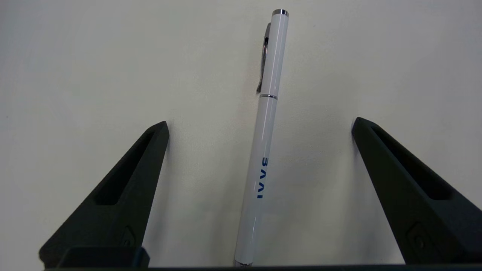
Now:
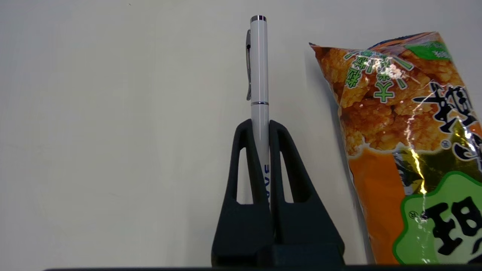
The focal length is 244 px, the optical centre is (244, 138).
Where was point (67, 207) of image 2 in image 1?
out of view
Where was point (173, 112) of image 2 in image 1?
out of view
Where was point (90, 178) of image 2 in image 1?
out of view
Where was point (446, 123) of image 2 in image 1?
out of view
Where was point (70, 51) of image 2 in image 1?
out of view
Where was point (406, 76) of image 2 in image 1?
out of view
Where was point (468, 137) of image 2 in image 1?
out of view
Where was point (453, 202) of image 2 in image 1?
out of view
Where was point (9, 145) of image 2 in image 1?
out of view
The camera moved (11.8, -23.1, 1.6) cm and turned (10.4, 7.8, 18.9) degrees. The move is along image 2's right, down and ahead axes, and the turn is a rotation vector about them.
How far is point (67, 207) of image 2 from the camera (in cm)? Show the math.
Same point in image 1: out of view, so can't triangulate
Depth ≈ 17.0 cm
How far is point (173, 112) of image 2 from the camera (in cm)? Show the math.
Same point in image 1: out of view, so can't triangulate
Depth ≈ 19.2 cm
